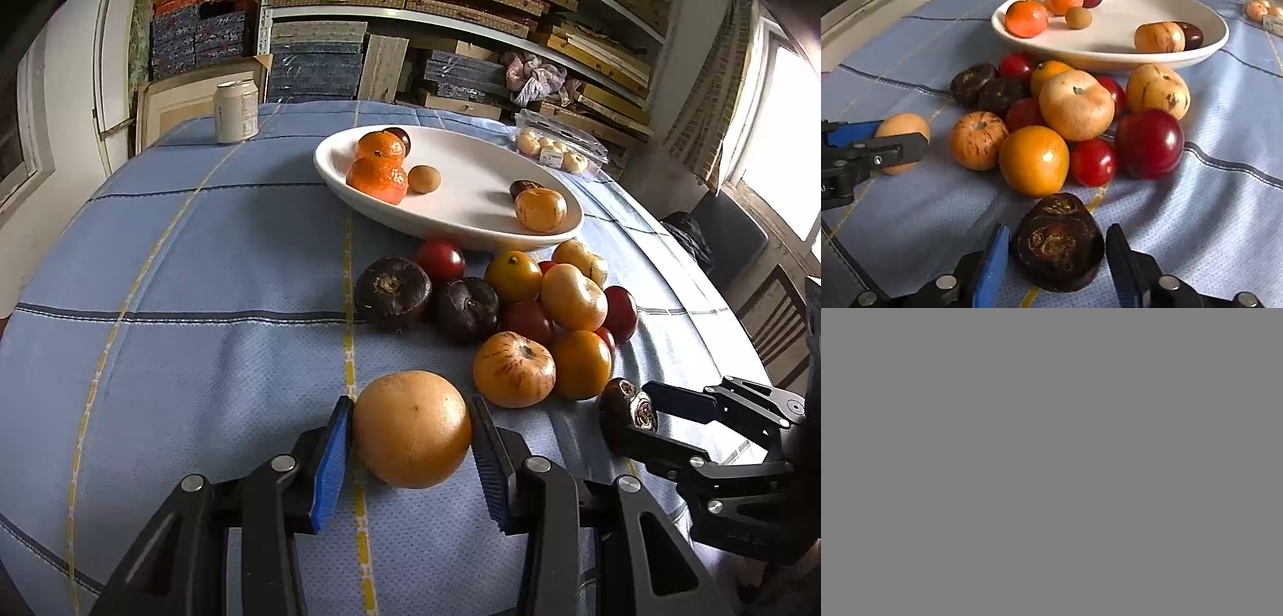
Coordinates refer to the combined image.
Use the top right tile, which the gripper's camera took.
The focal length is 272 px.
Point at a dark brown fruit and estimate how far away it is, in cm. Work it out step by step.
Location: (1058, 244)
Endpoints: (1023, 272), (1094, 219)
Apparent span = √((1094 − 1023)² + (272 − 219)²) = 89 px
Real span ≈ 4.0 cm
Depth = focal length × real span ÷ apparent span = 272 × 4.0 ÷ 89 = 12.2 cm
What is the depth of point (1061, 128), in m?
0.148
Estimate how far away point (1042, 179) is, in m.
0.138
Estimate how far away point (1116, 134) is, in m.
0.152
